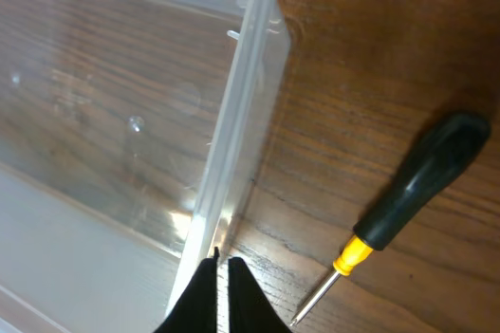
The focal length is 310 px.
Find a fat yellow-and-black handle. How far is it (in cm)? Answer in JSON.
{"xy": [444, 152], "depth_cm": 13.6}
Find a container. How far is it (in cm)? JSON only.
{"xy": [98, 100], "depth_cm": 22.1}
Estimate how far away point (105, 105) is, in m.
0.220
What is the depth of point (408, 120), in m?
0.153
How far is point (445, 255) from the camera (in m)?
0.158
